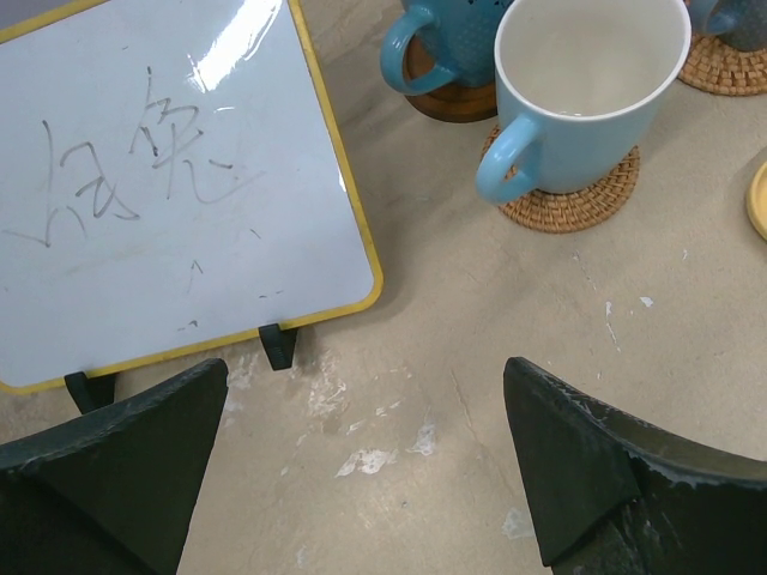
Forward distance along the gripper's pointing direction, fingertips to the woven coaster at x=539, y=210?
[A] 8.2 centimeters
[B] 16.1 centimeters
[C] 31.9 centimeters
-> B
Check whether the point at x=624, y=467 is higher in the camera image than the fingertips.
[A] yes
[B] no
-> B
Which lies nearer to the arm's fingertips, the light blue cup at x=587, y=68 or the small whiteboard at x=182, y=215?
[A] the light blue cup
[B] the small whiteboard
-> B
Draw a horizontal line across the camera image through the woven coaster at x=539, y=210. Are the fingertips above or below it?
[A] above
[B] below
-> B
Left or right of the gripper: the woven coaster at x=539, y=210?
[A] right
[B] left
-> A
